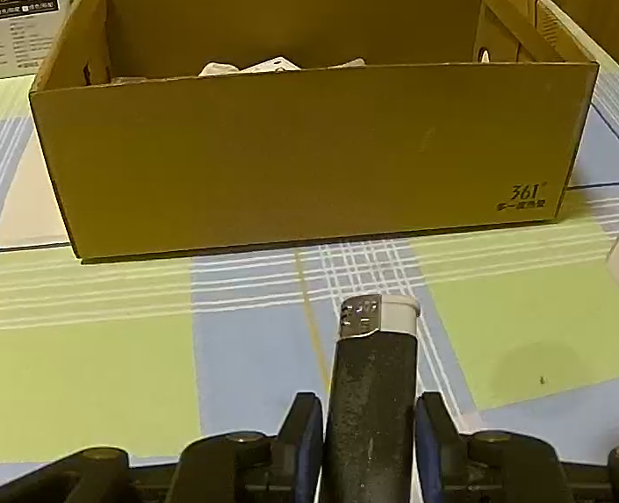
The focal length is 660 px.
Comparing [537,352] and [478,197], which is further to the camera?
[478,197]

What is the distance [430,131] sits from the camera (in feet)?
1.252

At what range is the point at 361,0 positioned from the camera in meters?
0.533

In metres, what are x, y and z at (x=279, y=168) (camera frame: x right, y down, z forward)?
(-0.018, -0.049, 0.390)

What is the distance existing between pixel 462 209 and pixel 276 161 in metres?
0.133

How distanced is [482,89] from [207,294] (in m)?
0.208

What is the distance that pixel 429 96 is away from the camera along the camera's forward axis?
0.364m

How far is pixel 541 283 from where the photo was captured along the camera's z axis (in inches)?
16.23

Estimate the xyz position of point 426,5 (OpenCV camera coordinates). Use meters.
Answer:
(0.099, -0.216, 0.541)

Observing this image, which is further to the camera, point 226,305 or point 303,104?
point 226,305

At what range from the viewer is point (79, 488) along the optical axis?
86mm

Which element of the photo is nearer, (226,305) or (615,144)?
(226,305)

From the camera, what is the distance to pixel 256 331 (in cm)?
38.5

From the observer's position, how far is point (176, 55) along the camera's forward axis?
551mm

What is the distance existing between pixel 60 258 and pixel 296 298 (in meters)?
0.167

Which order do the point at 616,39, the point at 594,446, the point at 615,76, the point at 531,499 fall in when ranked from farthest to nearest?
the point at 616,39 → the point at 615,76 → the point at 594,446 → the point at 531,499

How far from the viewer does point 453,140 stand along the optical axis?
0.390 metres

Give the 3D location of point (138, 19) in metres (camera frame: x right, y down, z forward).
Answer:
(-0.148, -0.195, 0.522)

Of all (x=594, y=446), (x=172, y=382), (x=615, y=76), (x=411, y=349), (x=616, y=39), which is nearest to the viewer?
(x=411, y=349)

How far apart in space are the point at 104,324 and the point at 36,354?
4.7 centimetres

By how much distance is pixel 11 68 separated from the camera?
598 millimetres

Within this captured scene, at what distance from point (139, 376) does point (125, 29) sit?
314mm

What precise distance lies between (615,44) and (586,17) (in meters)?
0.088
